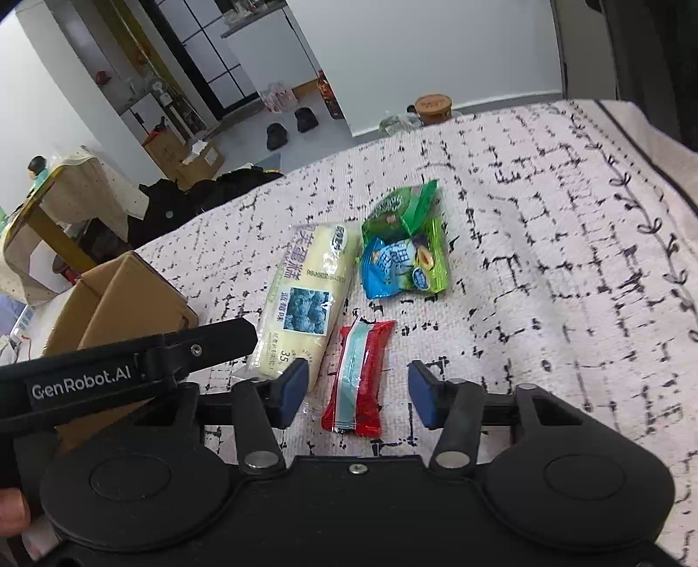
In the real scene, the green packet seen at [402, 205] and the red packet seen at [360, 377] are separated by 109 millimetres, point to point.
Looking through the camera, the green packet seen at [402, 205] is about 202 millimetres away.
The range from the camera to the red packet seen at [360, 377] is 175 millimetres.
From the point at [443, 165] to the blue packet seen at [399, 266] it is 109 millimetres.
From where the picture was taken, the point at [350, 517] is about 43 millimetres away.
